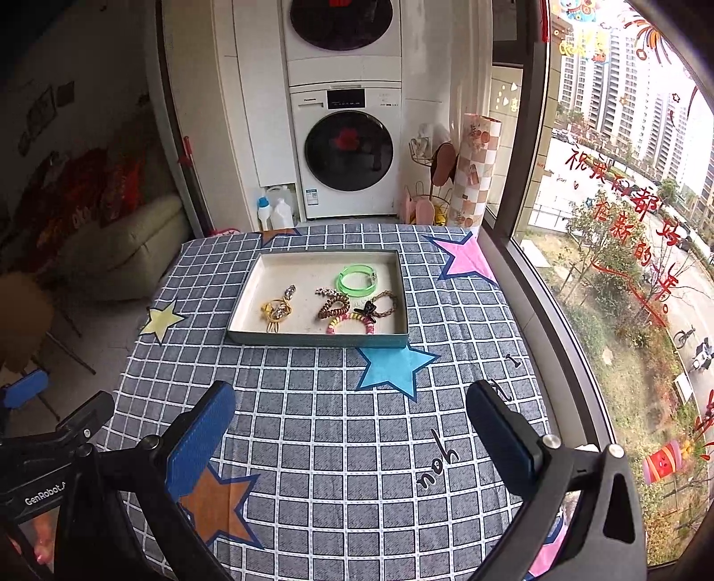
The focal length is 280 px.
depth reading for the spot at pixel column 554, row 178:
86.3 cm
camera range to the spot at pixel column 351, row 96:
112.4 cm
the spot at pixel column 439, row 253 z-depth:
58.1 cm
